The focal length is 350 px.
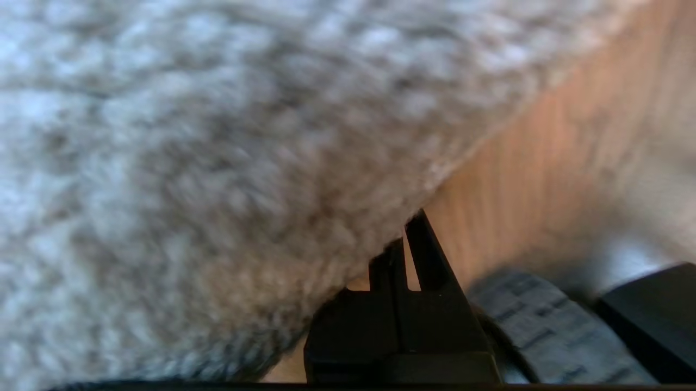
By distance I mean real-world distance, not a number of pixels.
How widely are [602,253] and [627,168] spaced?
0.10 metres

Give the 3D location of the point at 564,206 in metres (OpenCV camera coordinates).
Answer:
(0.169, 0.004, 0.277)

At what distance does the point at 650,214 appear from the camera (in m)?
0.31

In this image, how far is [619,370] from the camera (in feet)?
0.65

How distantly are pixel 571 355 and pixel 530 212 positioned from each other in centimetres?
10.5

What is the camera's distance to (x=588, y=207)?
0.29 meters

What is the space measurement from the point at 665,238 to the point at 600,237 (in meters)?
0.08

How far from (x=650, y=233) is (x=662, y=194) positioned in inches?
2.19

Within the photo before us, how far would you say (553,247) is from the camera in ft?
1.01

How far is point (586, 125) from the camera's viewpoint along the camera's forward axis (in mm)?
212

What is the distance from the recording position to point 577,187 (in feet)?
0.87

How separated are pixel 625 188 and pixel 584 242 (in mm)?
61

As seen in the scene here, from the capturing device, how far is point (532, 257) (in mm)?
304

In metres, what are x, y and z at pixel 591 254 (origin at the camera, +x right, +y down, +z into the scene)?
(0.228, 0.050, 0.329)

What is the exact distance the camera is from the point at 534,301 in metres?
0.25

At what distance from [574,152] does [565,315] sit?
4.23 inches

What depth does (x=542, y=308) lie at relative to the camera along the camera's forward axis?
9.37 inches

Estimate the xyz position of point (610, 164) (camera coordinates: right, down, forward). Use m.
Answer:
(0.191, -0.027, 0.255)
